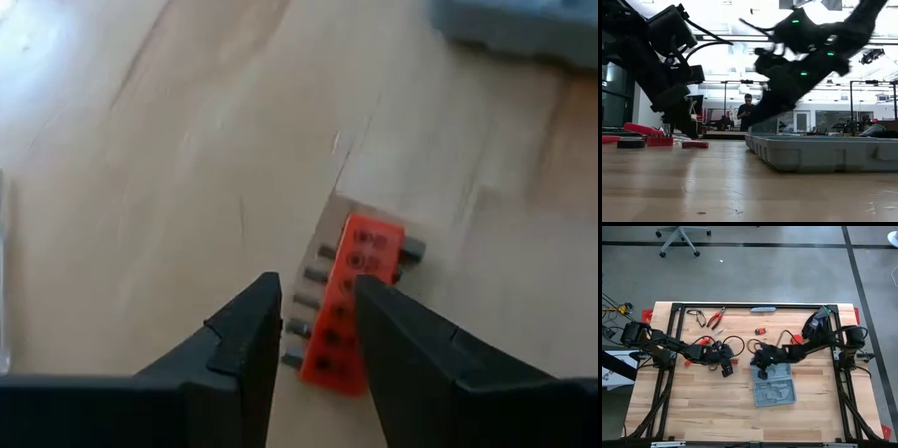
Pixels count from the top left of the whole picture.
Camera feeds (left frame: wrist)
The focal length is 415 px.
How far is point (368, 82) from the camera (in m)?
0.150
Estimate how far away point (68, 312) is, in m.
0.130
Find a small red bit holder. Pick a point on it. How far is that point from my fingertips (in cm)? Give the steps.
Where the fingertips would meet: pixel (316, 294), depth ≈ 11.0 cm
Small red bit holder: pixel (349, 301), depth ≈ 10.8 cm
Ahead = object depth - fingertip depth = 10.8 - 11.0 = -0.2 cm
Right of the fingertips ≈ 0.8 cm
Down from the fingertips ≈ 0.2 cm
Straight-line distance = sqrt(ahead^2 + right^2 + down^2) = sqrt((-0.2)^2 + 0.8^2 + 0.2^2) = 0.8 cm
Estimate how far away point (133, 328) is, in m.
0.126
